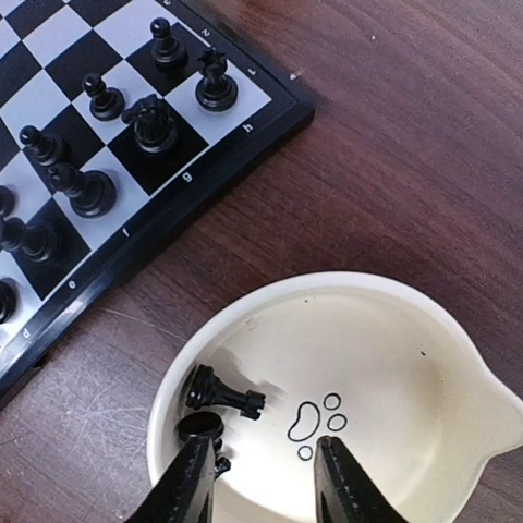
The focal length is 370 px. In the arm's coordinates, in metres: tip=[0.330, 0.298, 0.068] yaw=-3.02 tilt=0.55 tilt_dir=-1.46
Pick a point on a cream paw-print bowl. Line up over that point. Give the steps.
Cream paw-print bowl: pixel (357, 360)
Spot straight below the gripper: (263, 413)
Offset right in the image ~ 0.039 m
Offset up in the image ~ 0.019 m
Image right, in the arm's axes = (cos(yaw), sin(yaw)) = (cos(-3.02), sin(-3.02)) = (-0.993, -0.121)
Image up, in the arm's axes = (-sin(yaw), cos(yaw)) = (0.121, -0.993)
Move = offset right * image right + offset up * image up = 0.039 * (-0.993, -0.121) + 0.019 * (0.121, -0.993) = (-0.036, -0.024) m
Goal = tip + move = (0.330, 0.298) + (-0.036, -0.024) = (0.294, 0.274) m
Length of the move = sqrt((-0.036)**2 + (-0.024)**2) = 0.043 m
Already lined up (within 0.02 m)? 0.043 >= 0.02, so no
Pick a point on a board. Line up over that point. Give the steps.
Board: pixel (4, 68)
Spot straight below the gripper: (263, 413)
Offset right in the image ~ -0.132 m
Offset up in the image ~ 0.163 m
Image right, in the arm's axes = (cos(yaw), sin(yaw)) = (cos(-3.02), sin(-3.02)) = (-0.993, -0.121)
Image up, in the arm's axes = (-sin(yaw), cos(yaw)) = (0.121, -0.993)
Move = offset right * image right + offset up * image up = -0.132 * (-0.993, -0.121) + 0.163 * (0.121, -0.993) = (0.151, -0.146) m
Goal = tip + move = (0.330, 0.298) + (0.151, -0.146) = (0.481, 0.152) m
Length of the move = sqrt(0.151**2 + (-0.146)**2) = 0.210 m
Already lined up (within 0.02 m)? 0.210 >= 0.02, so no
